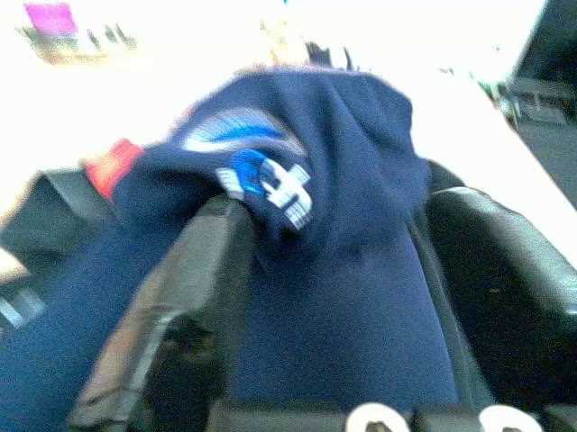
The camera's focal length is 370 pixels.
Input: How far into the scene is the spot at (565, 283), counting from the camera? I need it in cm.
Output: 5.8
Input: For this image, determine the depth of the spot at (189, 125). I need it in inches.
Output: 4.6
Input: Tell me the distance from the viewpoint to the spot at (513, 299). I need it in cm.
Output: 6.4
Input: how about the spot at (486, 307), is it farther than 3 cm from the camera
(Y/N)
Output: Y
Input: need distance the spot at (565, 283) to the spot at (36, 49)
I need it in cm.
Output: 71.1
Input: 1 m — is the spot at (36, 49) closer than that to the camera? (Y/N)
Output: Y
